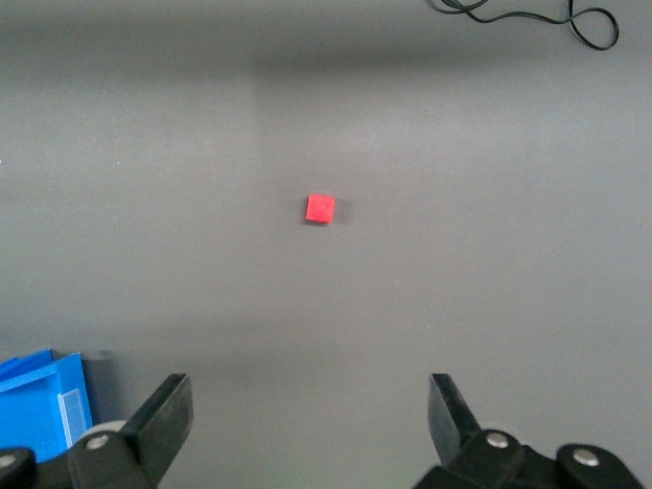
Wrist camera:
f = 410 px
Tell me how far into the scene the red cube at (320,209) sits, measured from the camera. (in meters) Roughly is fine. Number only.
0.58

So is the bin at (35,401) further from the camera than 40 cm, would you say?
yep

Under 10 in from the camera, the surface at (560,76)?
nope

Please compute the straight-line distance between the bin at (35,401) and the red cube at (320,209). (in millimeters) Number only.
537

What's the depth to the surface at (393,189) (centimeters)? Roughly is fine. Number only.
60

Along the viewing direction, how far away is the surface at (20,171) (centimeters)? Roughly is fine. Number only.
61

